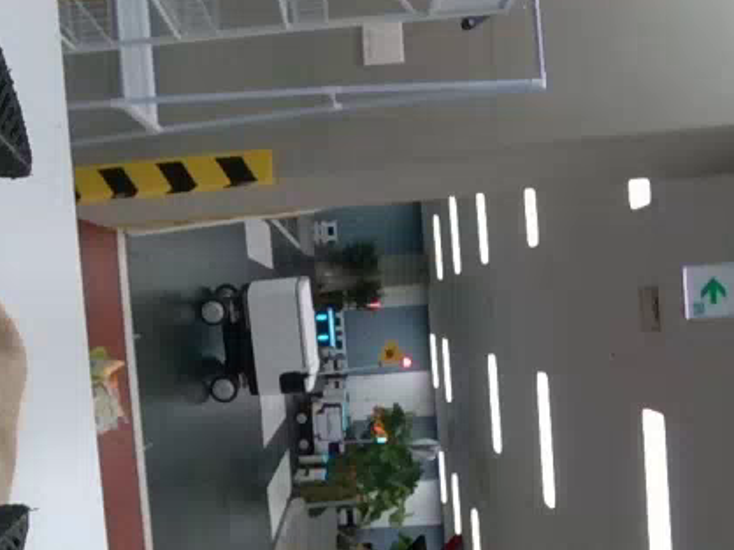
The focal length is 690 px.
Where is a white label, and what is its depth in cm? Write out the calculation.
Pixel: (712, 289)
Opposite edges: (712, 263), (715, 319)
Span in the image = √((715 - 712)² + (319 - 263)²) = 56 px
Real span ≈ 24.0 cm
Depth = focal length · real span / span in the image = 690 · 24.0 / 56 = 295.7 cm
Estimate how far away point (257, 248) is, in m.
7.424
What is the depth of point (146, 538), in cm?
311.8
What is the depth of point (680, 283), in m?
3.551
